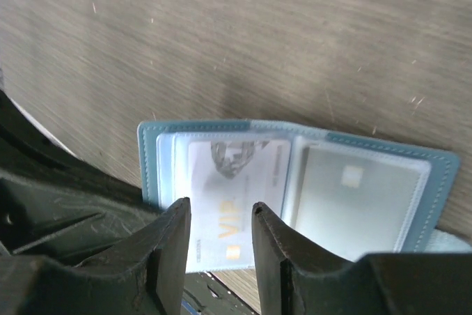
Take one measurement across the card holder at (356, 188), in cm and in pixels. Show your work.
True span ≈ 15.0 cm
Edge pixels: (144, 198), (454, 177)
Span in the image = √((454 − 144)² + (198 − 177)²) = 311 px
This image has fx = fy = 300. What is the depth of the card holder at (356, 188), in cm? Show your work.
Depth = focal length × true span ÷ span in the image = 300 × 15.0 ÷ 311 = 14.5 cm
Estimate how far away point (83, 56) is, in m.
0.289
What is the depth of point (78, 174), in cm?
15.9
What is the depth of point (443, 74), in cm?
13.0
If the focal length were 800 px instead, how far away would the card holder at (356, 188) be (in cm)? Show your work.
Depth = focal length × true span ÷ span in the image = 800 × 15.0 ÷ 311 = 38.6 cm
